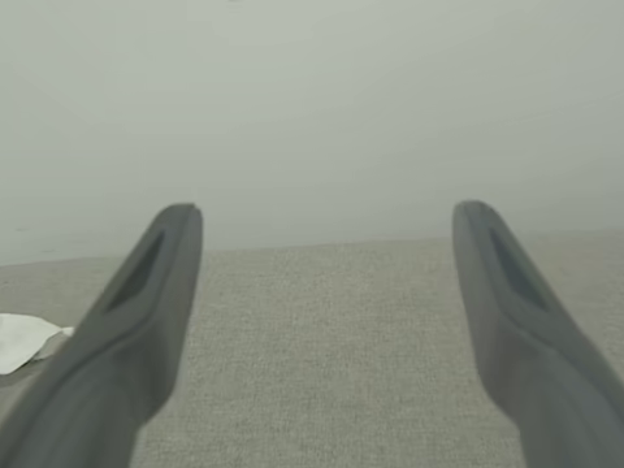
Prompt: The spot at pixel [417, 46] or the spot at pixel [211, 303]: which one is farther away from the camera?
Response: The spot at pixel [417, 46] is the farther one.

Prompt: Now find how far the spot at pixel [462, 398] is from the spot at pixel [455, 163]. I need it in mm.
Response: ~365 millimeters

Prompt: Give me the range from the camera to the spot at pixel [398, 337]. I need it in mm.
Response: Roughly 358 millimeters.

